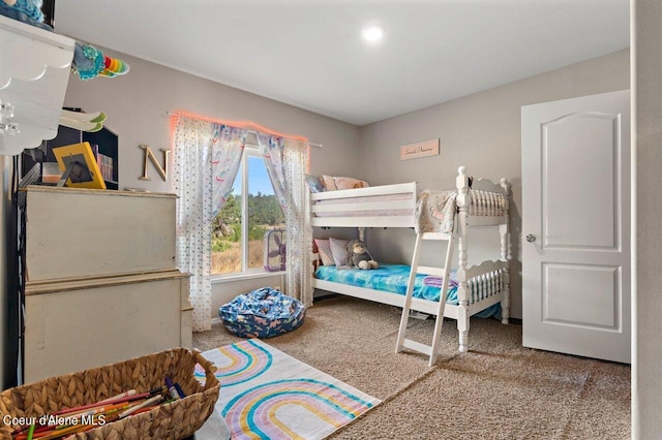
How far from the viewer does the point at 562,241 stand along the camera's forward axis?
8.21ft

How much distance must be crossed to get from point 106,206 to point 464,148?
3.54m

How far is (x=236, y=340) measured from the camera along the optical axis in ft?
9.43

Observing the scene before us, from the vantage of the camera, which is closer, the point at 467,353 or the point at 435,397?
the point at 435,397

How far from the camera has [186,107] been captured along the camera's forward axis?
123 inches

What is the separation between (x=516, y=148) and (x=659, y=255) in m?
2.88

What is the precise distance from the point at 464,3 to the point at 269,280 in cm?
319

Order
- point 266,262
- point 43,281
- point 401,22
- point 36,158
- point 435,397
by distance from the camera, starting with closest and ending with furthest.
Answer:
1. point 43,281
2. point 36,158
3. point 435,397
4. point 401,22
5. point 266,262

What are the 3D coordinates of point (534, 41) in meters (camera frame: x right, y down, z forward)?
(1.64, -1.44, 2.54)

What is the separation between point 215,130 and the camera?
10.8 ft

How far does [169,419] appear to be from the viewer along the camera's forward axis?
647 millimetres

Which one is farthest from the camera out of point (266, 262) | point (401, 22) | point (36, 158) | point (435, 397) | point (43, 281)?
point (266, 262)

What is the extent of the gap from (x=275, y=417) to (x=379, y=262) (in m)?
2.92

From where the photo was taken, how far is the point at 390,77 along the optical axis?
318 centimetres

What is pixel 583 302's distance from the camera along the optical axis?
241cm

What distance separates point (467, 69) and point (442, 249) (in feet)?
6.47

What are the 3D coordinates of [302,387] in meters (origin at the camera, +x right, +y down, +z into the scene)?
(-0.18, 1.08, 2.02)

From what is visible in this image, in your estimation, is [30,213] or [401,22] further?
[401,22]

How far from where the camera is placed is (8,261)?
125cm

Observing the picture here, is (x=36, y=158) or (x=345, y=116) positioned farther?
(x=345, y=116)

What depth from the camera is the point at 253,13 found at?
219 cm

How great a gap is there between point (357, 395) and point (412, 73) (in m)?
2.83

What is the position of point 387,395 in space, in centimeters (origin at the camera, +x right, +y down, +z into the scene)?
(34, 107, 193)
